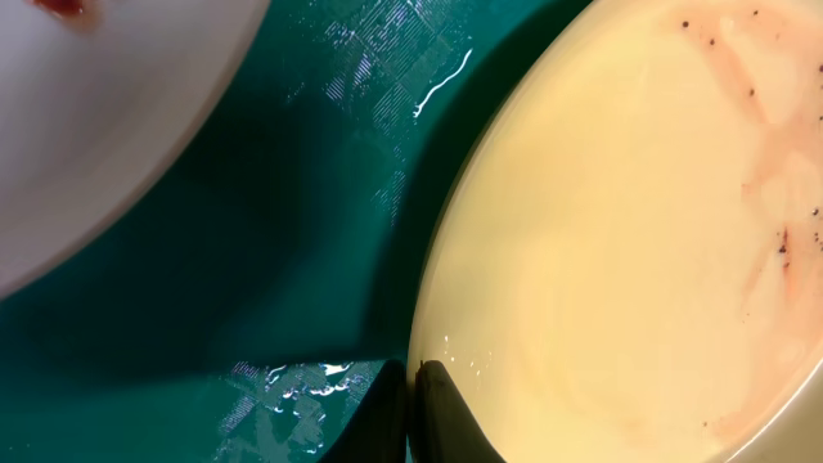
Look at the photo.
Your fingertips get to the plate @ (x=617, y=232) if you move the hand 5.5 cm to the right, 2.4 cm up and 2.9 cm forward.
